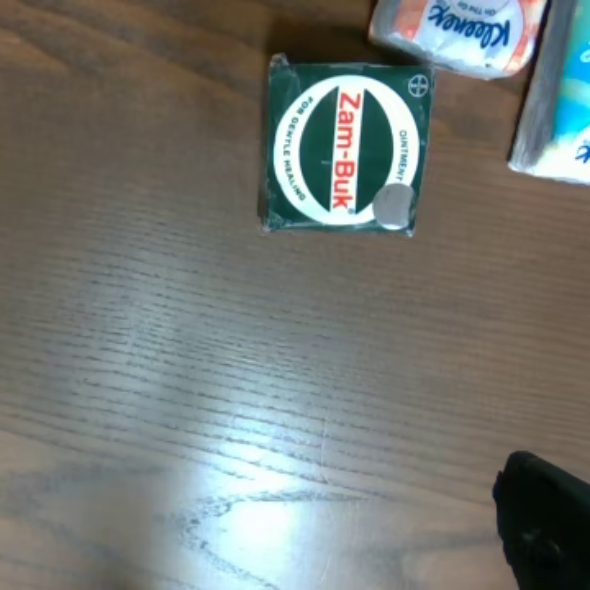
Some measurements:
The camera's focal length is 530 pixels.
1. In this image, how far are the gripper's fingertips from the square dark-green Zam-Buk ointment box near (x=348, y=107)?
A: 8.9 centimetres
B: 15.3 centimetres
B
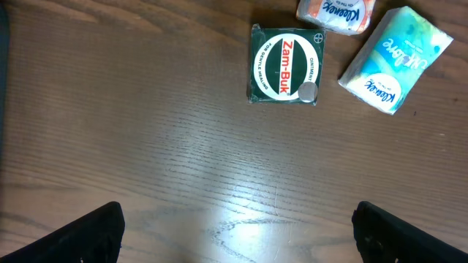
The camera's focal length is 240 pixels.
2. In this image, how far are the gripper's fingertips from the square dark-green Zam-Buk ointment box near (x=287, y=58)?
A: 14.9 centimetres
B: 9.8 centimetres
A
